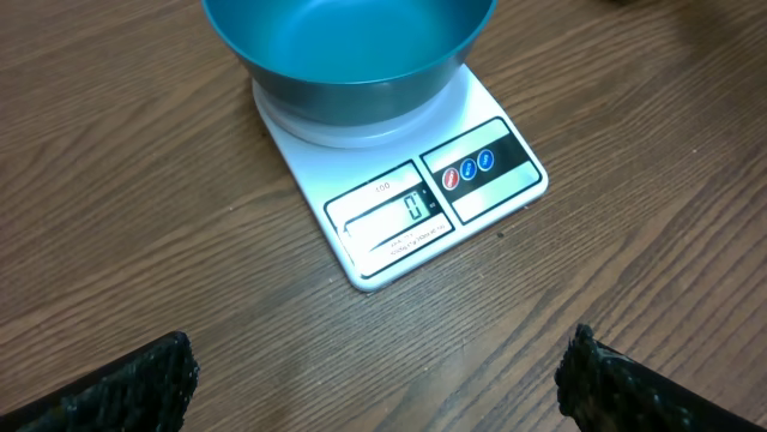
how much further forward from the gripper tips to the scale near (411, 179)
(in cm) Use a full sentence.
The along-axis distance from the fingertips to the scale works out to 17.4 cm.
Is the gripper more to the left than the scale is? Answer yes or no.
yes
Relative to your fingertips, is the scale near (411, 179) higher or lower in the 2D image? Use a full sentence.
In the 2D image, the scale near (411, 179) appears higher than the fingertips.
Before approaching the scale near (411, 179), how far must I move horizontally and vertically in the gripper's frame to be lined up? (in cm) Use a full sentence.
The in-plane displacement from the gripper axis to the scale near (411, 179) amounts to 1.8 cm right and 2.0 cm down.
